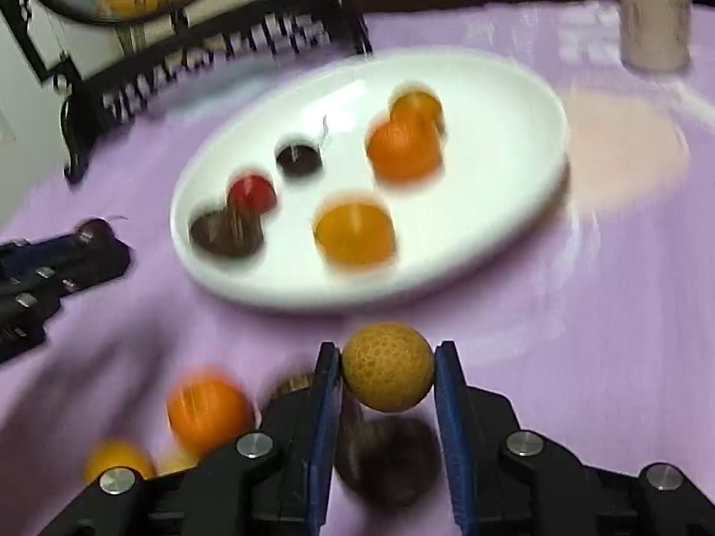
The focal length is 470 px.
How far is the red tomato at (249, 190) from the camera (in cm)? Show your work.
Actual span ≈ 3.1 cm
Opposite edges: (232, 183), (276, 201)
Span in pixels = √((276 − 232)² + (201 − 183)²) = 48 px
Distance = focal length × actual span / span in pixels = 470 × 3.1 / 48 = 30.4 cm
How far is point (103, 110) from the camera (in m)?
0.487
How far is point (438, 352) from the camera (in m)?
0.121
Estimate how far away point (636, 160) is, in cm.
25.7
